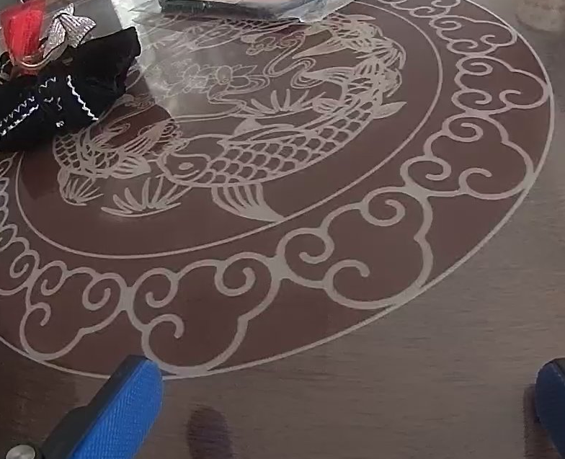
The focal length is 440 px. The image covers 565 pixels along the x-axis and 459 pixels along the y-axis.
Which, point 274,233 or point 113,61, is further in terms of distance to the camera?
point 113,61

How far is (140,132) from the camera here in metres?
0.229

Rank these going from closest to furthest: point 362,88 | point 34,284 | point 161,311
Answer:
1. point 161,311
2. point 34,284
3. point 362,88

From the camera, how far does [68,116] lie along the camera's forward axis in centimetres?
24.0

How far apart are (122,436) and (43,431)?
0.068 meters

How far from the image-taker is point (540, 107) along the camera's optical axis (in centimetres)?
17.4

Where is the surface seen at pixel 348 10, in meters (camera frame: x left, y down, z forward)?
(-0.041, -0.148, 0.272)

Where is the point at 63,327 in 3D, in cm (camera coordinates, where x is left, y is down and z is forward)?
(8.8, 3.8, 15.8)

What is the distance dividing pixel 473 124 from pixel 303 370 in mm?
126

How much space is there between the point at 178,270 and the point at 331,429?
8.1 centimetres

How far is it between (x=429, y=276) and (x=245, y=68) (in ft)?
0.554

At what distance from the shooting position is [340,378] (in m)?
0.123

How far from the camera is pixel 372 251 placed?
147mm

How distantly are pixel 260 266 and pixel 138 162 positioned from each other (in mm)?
97

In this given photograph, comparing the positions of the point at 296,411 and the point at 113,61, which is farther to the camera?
the point at 113,61

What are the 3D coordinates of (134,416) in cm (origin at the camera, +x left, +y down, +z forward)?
(3.8, 4.6, 10.0)

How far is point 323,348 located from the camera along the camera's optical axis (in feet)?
0.426

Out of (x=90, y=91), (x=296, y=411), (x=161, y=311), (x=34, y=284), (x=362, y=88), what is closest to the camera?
(x=296, y=411)

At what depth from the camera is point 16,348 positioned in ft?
0.517

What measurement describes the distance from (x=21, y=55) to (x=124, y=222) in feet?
0.664

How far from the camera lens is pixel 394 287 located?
13.7cm

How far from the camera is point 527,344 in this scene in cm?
11.3
